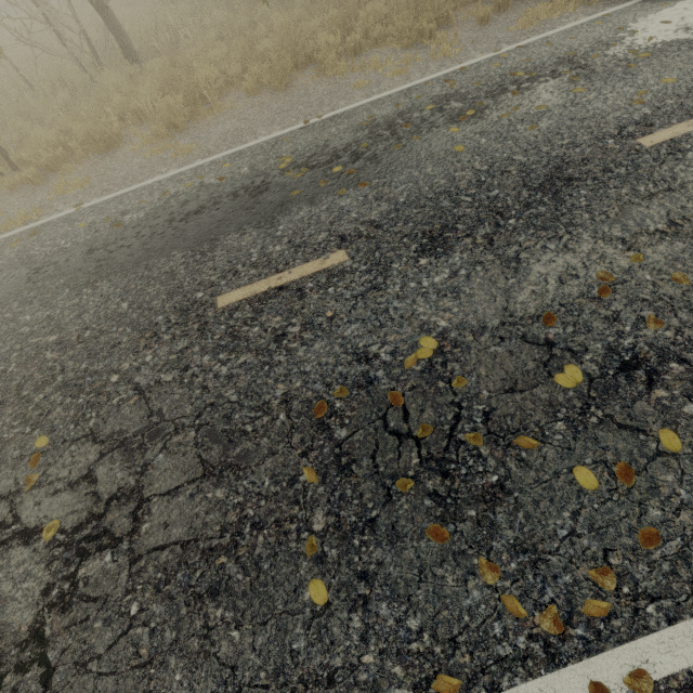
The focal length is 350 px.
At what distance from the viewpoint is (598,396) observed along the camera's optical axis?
2533 millimetres

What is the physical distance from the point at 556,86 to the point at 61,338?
7.22 meters

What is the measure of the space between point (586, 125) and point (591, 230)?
1894 mm

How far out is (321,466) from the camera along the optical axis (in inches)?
104

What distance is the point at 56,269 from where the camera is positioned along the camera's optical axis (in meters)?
4.85

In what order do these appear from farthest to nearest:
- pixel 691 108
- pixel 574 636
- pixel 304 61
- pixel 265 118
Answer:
pixel 304 61 → pixel 265 118 → pixel 691 108 → pixel 574 636

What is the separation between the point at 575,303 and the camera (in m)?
2.95

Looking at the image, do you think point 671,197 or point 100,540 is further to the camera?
point 671,197

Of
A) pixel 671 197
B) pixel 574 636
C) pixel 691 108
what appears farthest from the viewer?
pixel 691 108

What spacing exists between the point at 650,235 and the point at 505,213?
1264mm

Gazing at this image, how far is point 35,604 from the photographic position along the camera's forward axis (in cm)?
252

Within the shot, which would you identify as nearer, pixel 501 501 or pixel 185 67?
pixel 501 501

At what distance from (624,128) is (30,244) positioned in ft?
27.6

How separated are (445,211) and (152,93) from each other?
29.8ft

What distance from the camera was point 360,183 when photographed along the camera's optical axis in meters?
4.46

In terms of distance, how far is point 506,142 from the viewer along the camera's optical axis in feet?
14.3

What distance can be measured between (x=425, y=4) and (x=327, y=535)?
10779mm

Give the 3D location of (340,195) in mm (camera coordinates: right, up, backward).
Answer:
(-76, 1933, -4434)

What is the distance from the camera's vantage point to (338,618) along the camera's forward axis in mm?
2156

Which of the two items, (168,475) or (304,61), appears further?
(304,61)

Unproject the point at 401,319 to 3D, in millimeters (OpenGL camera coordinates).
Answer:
(504, 245, -3195)

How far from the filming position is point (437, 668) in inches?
77.4

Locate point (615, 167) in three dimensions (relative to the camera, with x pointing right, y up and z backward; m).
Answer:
(2.88, 1.92, -3.71)
